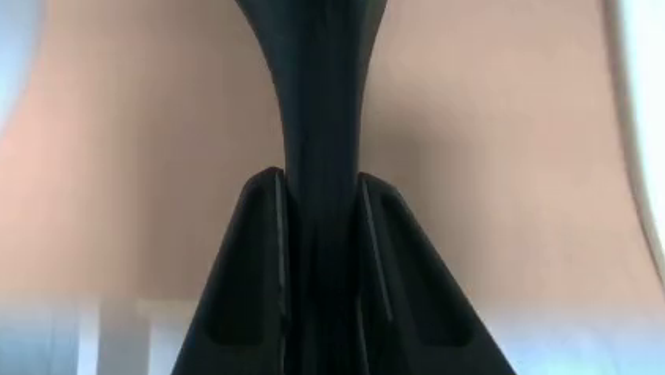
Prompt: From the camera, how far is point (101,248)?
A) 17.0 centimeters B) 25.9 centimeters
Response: A)

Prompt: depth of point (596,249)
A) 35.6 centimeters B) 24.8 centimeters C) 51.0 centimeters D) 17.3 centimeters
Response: D)

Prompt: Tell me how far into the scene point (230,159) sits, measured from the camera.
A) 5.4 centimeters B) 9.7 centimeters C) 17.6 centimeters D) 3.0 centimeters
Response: C)

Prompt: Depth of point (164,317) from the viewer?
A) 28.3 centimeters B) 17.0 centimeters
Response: B)

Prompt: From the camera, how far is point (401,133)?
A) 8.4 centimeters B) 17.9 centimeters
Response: B)

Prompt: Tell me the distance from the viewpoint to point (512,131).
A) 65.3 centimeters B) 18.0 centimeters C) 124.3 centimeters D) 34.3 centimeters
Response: B)

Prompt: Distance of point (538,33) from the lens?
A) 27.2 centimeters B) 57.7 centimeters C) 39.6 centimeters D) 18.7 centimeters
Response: D)

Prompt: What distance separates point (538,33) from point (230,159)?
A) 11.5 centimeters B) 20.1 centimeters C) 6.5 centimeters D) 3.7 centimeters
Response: A)

